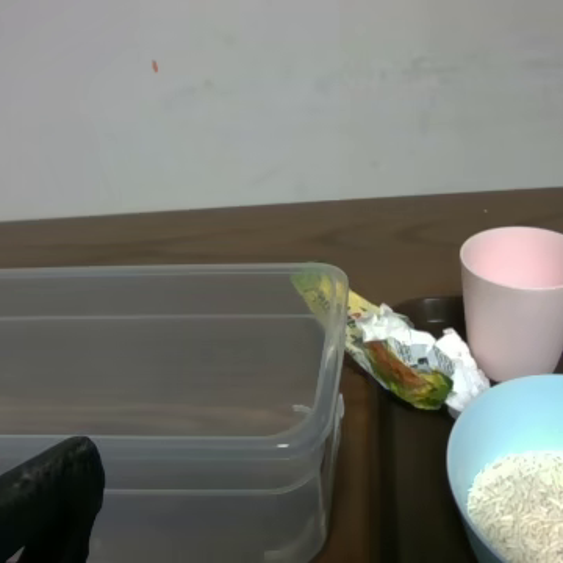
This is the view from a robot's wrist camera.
> If this photo were rotated a quarter turn clockwise, which part would the rice at column 529, row 513 end up in, bottom or top? Answer in JSON.
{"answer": "bottom"}
> Suppose a fan blew on the rice at column 529, row 513 from the side that faces away from the centre of the picture. Which way would it get pushed, right or left? Answer in JSON.
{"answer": "left"}
